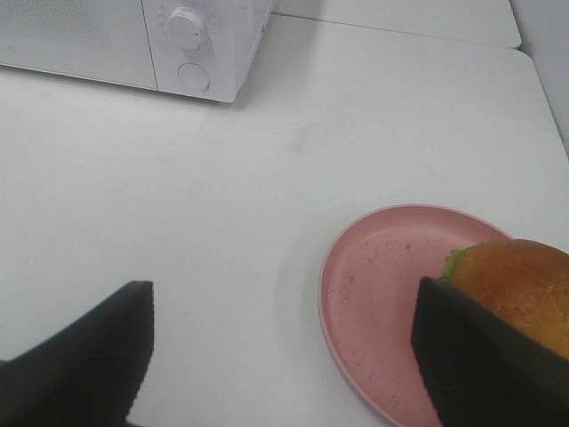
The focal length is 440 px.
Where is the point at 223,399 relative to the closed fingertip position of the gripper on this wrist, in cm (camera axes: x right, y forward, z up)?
(-4.5, 20.7, -11.8)

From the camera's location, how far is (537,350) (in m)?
0.083

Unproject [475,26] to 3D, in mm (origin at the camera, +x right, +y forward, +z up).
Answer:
(298, 699, 264)

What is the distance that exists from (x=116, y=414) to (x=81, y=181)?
0.402 m

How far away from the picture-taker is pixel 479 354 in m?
0.087

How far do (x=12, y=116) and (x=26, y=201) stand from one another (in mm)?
133

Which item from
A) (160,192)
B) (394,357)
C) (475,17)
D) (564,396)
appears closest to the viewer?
(564,396)

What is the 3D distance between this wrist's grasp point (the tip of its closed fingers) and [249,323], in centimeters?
26.0

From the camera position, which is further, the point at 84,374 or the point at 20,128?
the point at 20,128

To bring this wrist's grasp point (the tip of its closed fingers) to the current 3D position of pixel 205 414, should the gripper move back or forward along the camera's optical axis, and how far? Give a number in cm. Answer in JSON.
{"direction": "forward", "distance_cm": 20.0}

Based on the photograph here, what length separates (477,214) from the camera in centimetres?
45.6

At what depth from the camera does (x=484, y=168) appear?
19.69 inches

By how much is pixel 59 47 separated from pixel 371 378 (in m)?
0.462

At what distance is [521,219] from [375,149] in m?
0.166

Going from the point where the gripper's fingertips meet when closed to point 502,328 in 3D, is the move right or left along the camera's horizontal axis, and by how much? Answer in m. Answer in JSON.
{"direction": "right", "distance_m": 0.044}

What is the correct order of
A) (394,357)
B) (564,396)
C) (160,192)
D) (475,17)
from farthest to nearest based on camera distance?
(475,17) > (160,192) > (394,357) > (564,396)

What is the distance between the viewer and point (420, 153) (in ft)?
1.673

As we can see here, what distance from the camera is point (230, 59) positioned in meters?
0.463

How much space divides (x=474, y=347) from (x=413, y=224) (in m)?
0.351

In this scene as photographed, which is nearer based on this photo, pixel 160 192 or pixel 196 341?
pixel 196 341

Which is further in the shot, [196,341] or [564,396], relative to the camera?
[196,341]

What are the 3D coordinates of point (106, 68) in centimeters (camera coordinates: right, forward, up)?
(-20.0, 50.4, 14.4)

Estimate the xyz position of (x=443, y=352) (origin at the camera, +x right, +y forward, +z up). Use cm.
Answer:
(3.7, 10.3, -3.6)

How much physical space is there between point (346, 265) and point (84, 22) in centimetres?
36.2

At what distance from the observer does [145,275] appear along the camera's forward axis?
39.0 cm

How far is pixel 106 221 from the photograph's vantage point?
0.425 meters

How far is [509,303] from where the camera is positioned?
0.281m
